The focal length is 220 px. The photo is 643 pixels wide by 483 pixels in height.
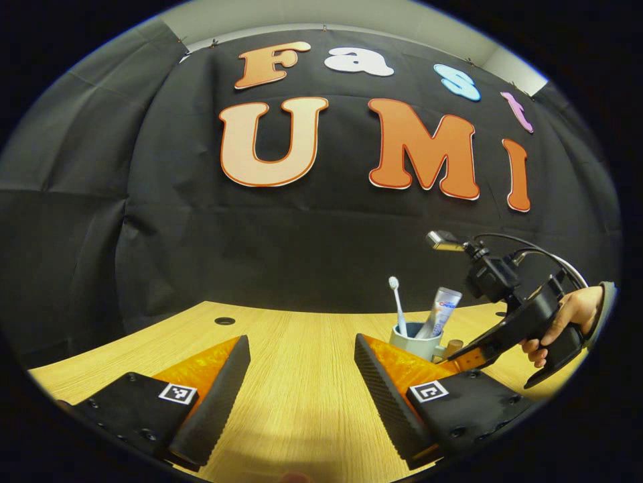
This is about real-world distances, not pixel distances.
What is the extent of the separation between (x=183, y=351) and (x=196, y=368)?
1.018 ft

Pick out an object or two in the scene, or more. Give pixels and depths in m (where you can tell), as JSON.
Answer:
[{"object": "white toothpaste tube", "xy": [440, 310]}, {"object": "pale blue-grey ceramic cup", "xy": [416, 343], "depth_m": 0.272}, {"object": "white toothbrush", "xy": [397, 303]}]

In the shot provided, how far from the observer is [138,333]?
28.7cm

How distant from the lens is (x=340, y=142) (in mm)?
537

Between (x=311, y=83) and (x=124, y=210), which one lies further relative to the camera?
(x=311, y=83)

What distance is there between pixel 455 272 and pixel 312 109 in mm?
709

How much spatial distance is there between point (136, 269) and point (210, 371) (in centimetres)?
57.3

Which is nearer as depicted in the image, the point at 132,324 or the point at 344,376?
the point at 344,376

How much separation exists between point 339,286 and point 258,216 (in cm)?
32.2

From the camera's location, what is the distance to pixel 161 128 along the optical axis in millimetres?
421

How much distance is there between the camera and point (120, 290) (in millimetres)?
380

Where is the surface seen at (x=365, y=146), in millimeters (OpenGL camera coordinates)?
(130, 302, -536)

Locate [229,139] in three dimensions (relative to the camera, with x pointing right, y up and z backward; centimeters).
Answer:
(-27.5, 36.0, -54.0)

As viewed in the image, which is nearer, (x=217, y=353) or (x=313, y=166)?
(x=217, y=353)

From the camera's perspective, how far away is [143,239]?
1.436 feet

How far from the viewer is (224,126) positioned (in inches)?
21.15

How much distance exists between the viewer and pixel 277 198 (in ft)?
1.85

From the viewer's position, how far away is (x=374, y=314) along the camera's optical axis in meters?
0.57
